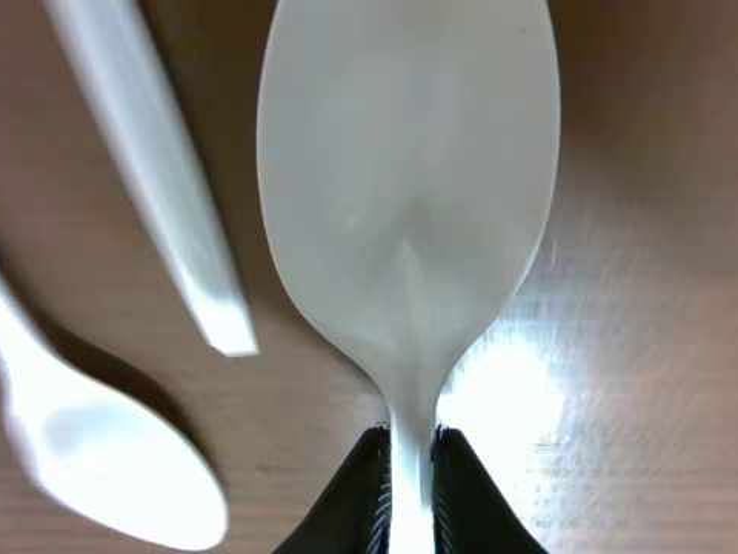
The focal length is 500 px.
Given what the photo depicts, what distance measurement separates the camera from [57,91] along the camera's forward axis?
86mm

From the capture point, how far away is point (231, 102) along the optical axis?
3.30 inches

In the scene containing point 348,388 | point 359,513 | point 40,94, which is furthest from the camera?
point 348,388

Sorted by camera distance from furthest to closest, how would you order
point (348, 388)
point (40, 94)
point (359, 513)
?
point (348, 388), point (40, 94), point (359, 513)

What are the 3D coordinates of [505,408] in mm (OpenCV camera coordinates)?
(30, 29, 108)

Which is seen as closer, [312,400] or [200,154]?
[200,154]

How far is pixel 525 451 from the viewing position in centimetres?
11.3

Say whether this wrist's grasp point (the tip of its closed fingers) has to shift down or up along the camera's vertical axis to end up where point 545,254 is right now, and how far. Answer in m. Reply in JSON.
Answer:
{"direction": "up", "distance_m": 0.038}

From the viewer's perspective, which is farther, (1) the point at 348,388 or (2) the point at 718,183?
(1) the point at 348,388

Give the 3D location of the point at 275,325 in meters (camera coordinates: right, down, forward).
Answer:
(-0.019, 0.010, 0.103)

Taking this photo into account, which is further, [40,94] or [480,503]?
[40,94]

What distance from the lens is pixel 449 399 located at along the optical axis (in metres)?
0.108

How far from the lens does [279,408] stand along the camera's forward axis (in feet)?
0.371

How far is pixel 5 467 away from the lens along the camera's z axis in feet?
0.424

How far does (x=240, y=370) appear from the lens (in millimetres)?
109

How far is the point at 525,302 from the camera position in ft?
0.312

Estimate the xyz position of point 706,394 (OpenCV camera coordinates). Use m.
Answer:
(0.072, 0.025, 0.101)

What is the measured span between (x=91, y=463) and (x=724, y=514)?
0.151 m

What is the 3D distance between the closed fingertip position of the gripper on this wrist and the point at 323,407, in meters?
0.024

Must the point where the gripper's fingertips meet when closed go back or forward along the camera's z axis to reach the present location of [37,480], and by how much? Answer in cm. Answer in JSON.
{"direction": "forward", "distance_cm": 3.6}

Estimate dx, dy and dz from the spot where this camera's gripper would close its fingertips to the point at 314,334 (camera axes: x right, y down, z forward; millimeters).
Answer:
(-17, -22, 8)

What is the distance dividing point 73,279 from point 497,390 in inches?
3.50

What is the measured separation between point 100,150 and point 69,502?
0.089 metres

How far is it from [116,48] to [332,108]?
4.1 centimetres

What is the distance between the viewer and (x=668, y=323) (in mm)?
94

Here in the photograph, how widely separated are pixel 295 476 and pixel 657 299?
0.297 ft

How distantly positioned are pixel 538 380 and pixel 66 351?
0.101 metres
